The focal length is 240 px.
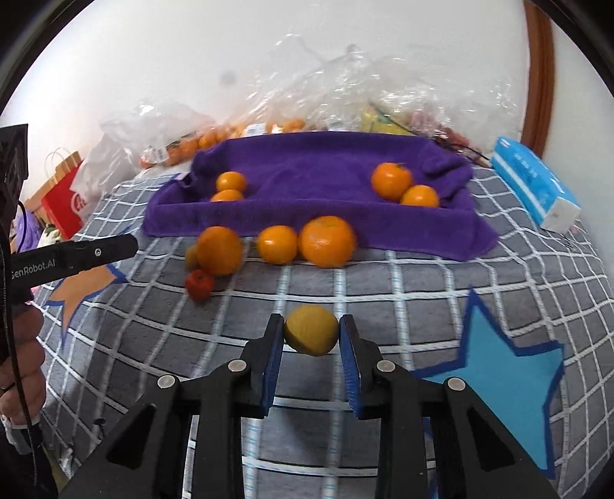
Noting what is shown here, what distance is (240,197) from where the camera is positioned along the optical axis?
227mm

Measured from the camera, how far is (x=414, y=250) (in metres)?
0.187

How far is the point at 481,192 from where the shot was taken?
249 millimetres

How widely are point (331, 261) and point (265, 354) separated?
0.103 m

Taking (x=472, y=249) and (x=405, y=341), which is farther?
(x=472, y=249)

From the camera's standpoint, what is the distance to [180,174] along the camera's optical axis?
0.357m

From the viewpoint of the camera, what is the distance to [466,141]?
12.37 inches

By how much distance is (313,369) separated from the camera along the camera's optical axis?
0.423 ft

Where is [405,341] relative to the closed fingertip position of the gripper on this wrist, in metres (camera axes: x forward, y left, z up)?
(0.008, -0.059, -0.015)

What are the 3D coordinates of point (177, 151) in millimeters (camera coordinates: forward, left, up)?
(398, 282, 231)

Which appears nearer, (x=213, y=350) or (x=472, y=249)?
(x=213, y=350)

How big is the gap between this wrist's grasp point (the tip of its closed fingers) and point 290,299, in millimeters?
44

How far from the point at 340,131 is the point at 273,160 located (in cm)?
11.3

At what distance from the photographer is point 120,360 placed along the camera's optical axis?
125mm

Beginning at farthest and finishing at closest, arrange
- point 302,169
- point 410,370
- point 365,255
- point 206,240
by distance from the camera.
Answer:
point 302,169 → point 365,255 → point 206,240 → point 410,370

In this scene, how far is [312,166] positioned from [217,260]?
0.203 meters

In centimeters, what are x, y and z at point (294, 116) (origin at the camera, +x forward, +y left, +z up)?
(39.4, 3.4, 27.9)

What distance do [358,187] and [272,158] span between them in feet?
0.519

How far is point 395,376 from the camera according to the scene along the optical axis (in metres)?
0.069

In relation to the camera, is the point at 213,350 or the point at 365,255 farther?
the point at 365,255

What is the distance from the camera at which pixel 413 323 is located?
0.477ft

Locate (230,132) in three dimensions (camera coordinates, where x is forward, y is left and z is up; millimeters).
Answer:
(429, 172, 274)

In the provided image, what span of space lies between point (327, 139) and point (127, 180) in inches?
21.59

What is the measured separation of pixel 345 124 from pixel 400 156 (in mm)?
116

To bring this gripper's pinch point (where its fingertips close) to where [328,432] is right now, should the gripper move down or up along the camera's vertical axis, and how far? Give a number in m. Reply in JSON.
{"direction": "down", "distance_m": 0.052}

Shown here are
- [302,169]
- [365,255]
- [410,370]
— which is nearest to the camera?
[410,370]

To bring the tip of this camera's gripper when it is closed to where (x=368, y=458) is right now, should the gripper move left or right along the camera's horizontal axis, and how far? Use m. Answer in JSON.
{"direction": "right", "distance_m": 0.028}
